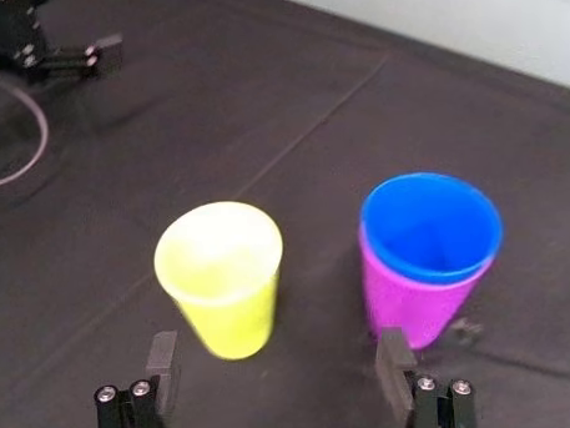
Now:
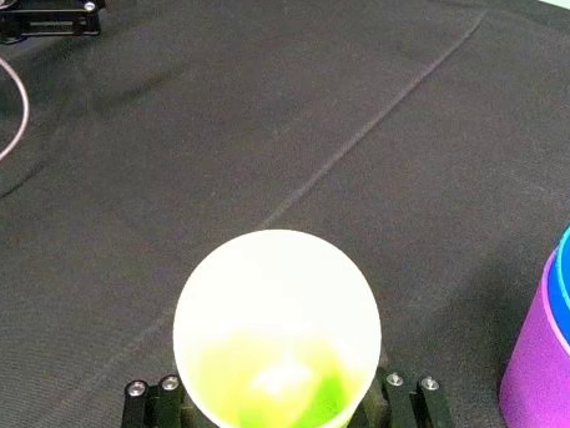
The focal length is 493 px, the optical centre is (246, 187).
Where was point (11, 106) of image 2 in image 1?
[31, 131]
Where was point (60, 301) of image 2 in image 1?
[74, 267]
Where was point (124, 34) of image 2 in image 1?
[113, 75]
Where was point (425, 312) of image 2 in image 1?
[326, 261]
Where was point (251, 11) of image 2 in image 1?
[213, 55]
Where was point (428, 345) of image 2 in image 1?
[326, 281]
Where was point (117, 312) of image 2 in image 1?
[115, 272]
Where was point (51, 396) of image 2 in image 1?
[72, 326]
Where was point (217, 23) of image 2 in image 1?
[186, 64]
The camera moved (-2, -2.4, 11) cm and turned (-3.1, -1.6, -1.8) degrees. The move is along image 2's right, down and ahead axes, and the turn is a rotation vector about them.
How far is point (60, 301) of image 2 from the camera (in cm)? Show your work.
Match in image 1: (74, 267)
Lens distortion: small
Without the rotation = (74, 267) rotated by (3.1, 1.6, 1.8) degrees = (88, 234)
Shift in y = 234 - 301 = -67 px
Pixels from centre = 234 - 187 = 47 px
Depth = (focal length × move down - pixels from centre × move ahead) / shift = (493 × (-2.4) - 47 × 11) / (-67) = (-1183.2 - 517) / (-67) = -1700.2 / (-67) = 25.4 cm
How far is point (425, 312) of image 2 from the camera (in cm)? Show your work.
Match in image 1: (326, 261)
Lens distortion: small
Without the rotation = (326, 261) rotated by (3.1, 1.6, 1.8) degrees = (338, 237)
Shift in x = 338 - 425 = -87 px
Pixels from centre = 338 - 246 = 92 px
Depth = (focal length × move right - pixels from centre × move ahead) / shift = (493 × (-2) - 92 × 11) / (-87) = (-986 - 1012) / (-87) = -1998 / (-87) = 23.0 cm
